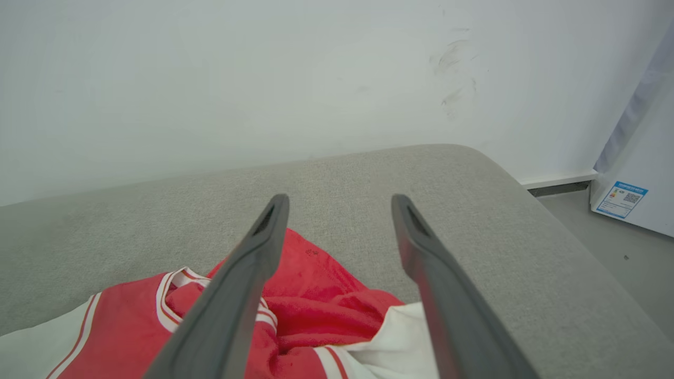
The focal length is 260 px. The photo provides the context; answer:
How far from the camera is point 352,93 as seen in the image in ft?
1.864

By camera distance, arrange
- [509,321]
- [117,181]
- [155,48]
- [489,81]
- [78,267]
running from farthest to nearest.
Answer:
[117,181]
[489,81]
[155,48]
[78,267]
[509,321]

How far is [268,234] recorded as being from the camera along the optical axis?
0.084 m

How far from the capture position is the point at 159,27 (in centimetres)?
46.7

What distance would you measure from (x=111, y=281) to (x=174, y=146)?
15.95 inches

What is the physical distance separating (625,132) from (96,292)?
113.7 centimetres

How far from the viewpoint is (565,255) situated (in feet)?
0.900

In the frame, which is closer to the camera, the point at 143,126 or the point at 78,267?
the point at 78,267

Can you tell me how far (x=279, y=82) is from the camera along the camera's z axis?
1.783ft

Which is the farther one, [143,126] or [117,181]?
[117,181]

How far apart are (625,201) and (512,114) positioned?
0.381 meters

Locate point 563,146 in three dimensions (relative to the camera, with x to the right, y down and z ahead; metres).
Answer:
(0.626, -0.112, 0.691)

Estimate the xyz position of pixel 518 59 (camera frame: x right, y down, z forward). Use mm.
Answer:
(397, -278, 549)

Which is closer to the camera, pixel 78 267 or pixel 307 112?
pixel 78 267

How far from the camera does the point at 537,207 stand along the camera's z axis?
13.33 inches

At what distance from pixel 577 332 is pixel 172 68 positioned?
2.362ft

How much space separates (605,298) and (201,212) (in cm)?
47.8

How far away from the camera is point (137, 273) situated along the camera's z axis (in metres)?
0.289

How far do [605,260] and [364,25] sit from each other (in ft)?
2.589

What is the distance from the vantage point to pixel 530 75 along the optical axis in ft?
1.876

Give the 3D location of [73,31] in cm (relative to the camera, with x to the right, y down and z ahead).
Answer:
(-49.8, -29.3, 45.6)

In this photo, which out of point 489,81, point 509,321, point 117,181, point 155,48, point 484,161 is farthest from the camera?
point 117,181

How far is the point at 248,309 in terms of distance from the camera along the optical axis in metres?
0.067
